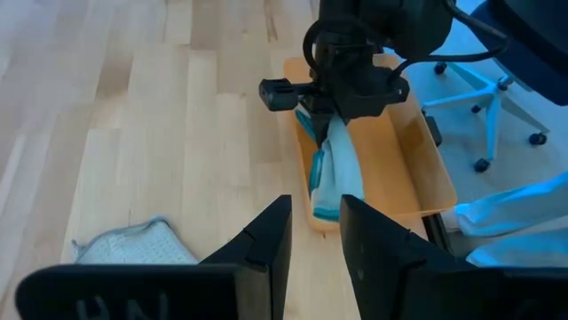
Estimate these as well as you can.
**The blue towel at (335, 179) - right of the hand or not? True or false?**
True.

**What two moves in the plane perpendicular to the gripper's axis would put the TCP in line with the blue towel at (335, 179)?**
Go 4.6 cm right and 7.5 cm down.

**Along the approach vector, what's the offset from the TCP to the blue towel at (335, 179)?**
20.9 cm along the approach axis.

